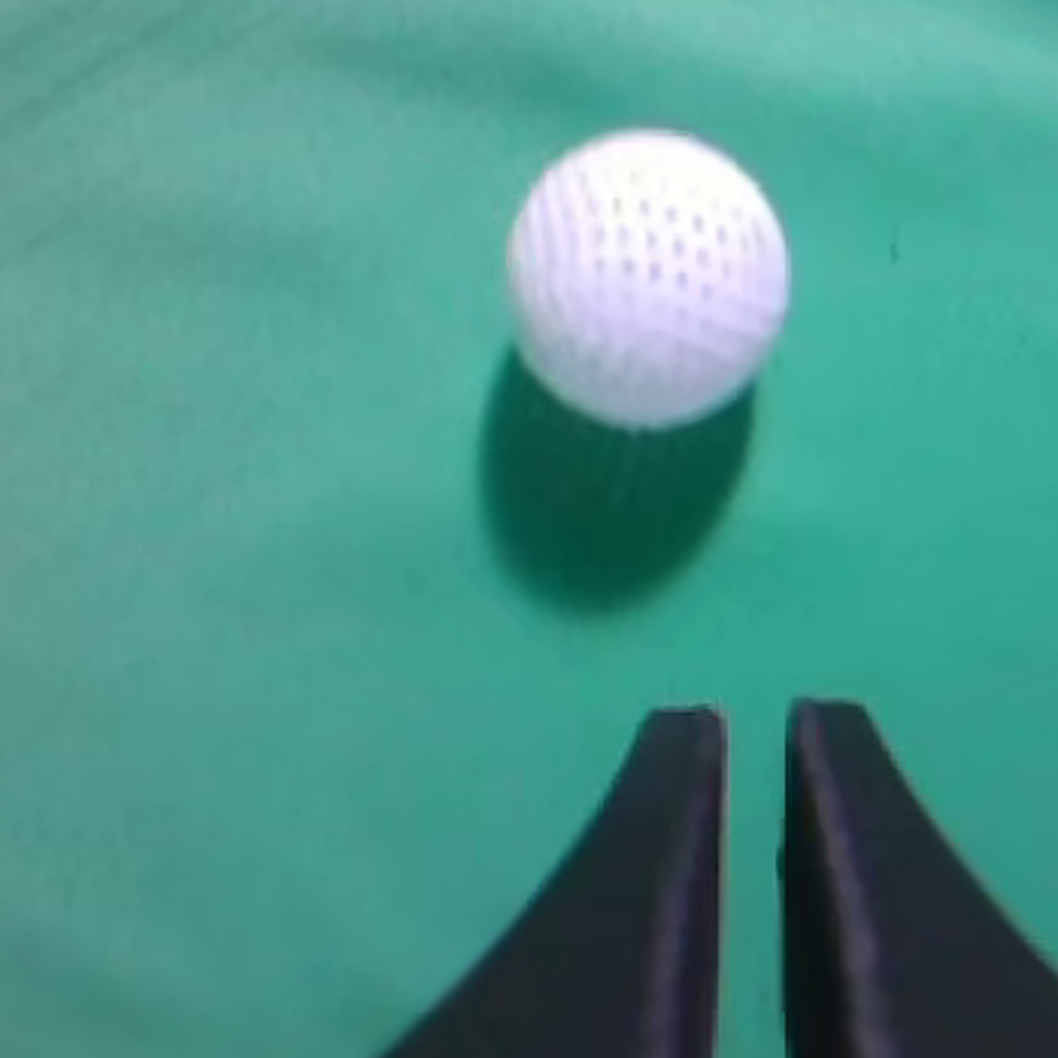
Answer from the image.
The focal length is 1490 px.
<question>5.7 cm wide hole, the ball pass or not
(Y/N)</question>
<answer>Y</answer>
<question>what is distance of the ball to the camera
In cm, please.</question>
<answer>about 19.2 cm</answer>
